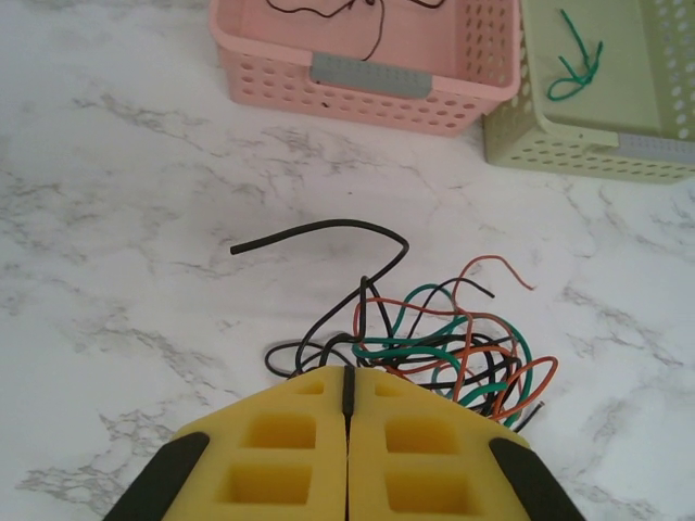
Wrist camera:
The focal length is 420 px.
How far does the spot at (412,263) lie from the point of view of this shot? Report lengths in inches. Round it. about 13 inches
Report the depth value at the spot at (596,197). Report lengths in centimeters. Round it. about 38 centimeters
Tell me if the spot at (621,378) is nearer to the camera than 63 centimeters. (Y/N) Y
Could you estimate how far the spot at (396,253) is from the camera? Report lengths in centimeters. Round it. about 33 centimeters
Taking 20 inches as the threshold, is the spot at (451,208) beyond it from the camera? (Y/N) N
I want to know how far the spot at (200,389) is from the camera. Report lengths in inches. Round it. about 11 inches
